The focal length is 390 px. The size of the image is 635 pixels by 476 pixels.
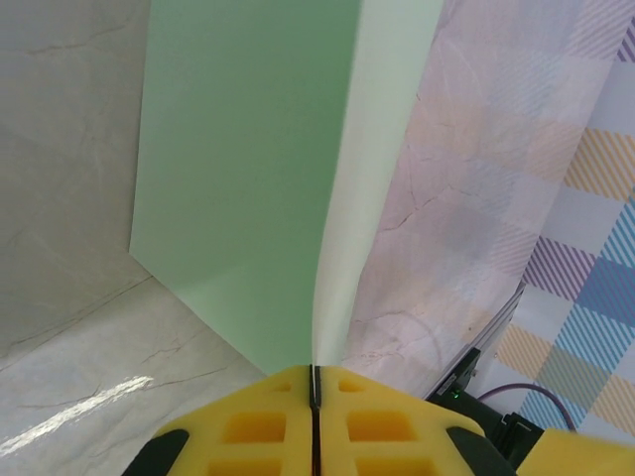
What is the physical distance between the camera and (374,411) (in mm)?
69

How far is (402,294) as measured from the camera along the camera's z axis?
236 mm

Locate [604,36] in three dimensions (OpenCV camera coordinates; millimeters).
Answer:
(282, -195, 371)

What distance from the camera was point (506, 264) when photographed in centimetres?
45.4

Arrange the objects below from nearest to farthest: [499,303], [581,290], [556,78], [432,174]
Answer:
[432,174], [556,78], [499,303], [581,290]

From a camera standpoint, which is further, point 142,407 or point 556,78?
point 556,78

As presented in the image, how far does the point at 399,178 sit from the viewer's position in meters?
0.175

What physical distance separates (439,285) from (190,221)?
239mm

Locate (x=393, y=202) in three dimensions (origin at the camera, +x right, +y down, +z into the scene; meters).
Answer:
(0.038, -0.017, 0.180)

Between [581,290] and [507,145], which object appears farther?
[581,290]

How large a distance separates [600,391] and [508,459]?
1.242ft

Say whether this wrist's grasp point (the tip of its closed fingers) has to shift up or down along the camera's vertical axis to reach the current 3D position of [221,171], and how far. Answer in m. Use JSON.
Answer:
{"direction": "up", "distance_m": 0.049}

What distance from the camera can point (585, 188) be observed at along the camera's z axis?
1.904 feet

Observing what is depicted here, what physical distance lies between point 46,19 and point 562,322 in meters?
0.771

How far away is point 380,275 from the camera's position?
7.91 inches

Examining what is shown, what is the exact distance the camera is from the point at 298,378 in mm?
81

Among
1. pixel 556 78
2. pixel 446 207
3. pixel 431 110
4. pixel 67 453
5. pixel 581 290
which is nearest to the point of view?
pixel 67 453

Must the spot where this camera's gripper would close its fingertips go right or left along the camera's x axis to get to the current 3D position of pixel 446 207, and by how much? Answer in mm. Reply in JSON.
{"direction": "right", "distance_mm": 81}

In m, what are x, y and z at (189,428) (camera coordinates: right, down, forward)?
(-0.020, 0.031, 0.062)

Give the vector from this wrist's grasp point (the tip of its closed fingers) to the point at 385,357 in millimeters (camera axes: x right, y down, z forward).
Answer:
(49, 44, 168)

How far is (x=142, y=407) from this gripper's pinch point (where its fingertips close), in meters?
0.056

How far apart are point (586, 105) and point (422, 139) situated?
39.1 cm

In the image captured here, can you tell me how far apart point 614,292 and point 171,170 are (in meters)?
0.715

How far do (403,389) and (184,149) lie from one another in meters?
0.308

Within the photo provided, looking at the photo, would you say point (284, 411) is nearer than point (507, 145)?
Yes

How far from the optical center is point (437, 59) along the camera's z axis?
15.9cm

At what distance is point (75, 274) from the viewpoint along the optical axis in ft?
0.273
